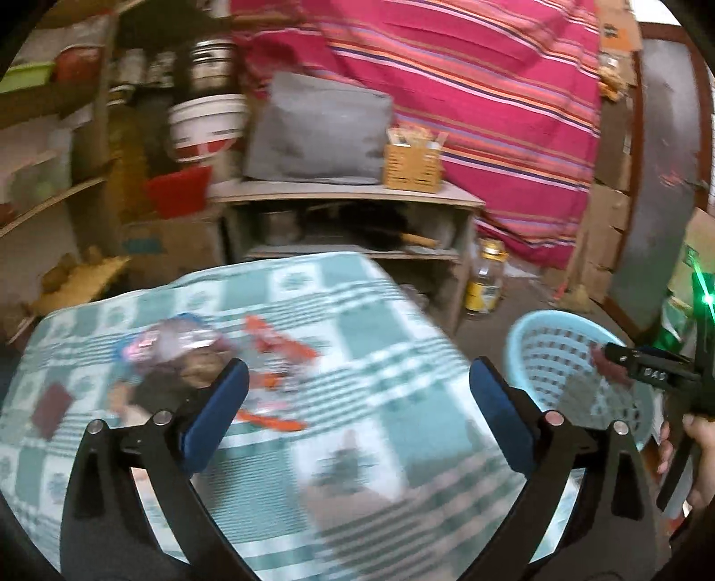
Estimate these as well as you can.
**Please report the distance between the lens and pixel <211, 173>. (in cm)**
Around 71.7 centimetres.

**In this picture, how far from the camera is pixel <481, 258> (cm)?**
110.7 centimetres.

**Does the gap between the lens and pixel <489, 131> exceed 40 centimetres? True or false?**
true

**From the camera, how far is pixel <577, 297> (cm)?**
It's 121.0 centimetres away.

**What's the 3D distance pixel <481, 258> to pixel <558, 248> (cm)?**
approx 67.2 centimetres

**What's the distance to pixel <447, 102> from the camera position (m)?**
The camera is 0.886 metres from pixel <447, 102>.

